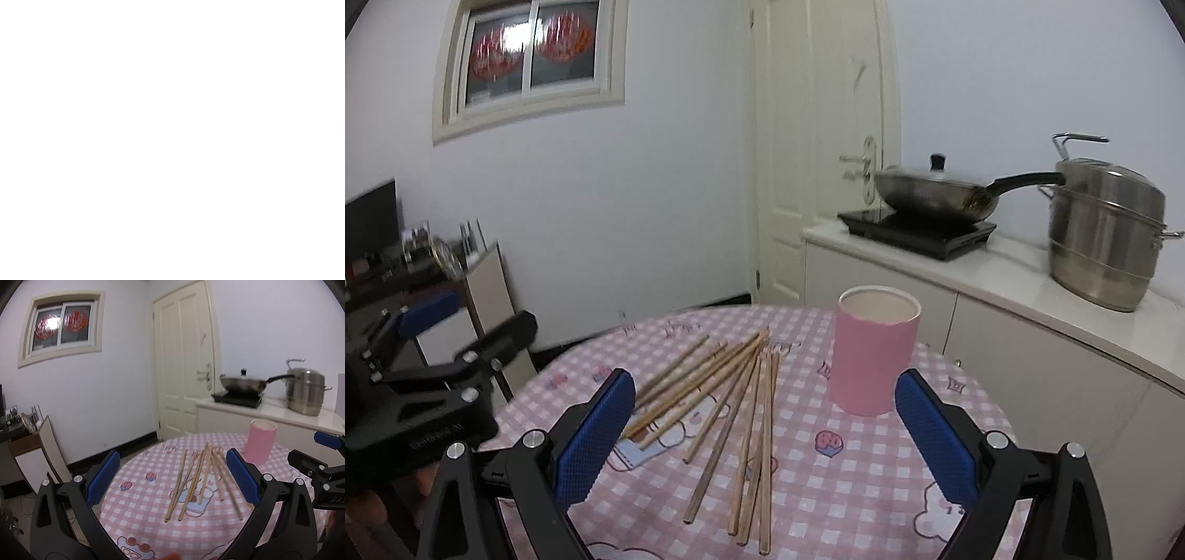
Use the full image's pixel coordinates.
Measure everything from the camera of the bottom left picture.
How much distance separates the camera from the round counter seen at [140, 497] in cm? A rough figure will do.
23 centimeters.
Tell me how far into the scene point [256, 412] sits, measured from the camera. [cm] A rough figure will do.
54 centimeters.
In this picture, how far from the camera is point [139, 405] in cm? A rough figure will do.
169 centimeters.
